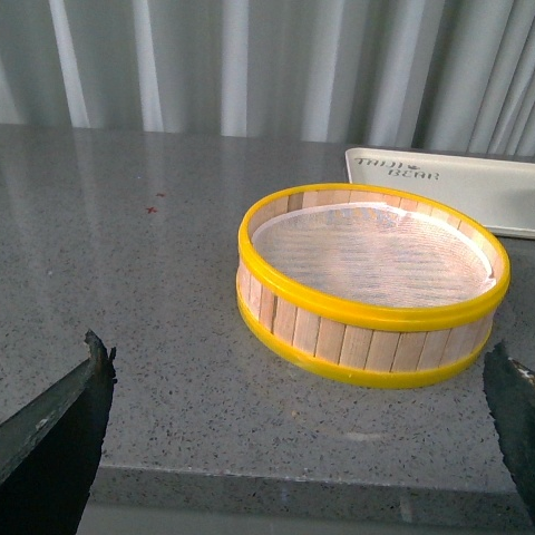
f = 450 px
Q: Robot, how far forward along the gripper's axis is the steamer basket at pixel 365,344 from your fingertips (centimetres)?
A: roughly 15 cm
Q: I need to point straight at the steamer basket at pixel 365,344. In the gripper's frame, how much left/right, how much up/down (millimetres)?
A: right 64 mm / down 117 mm
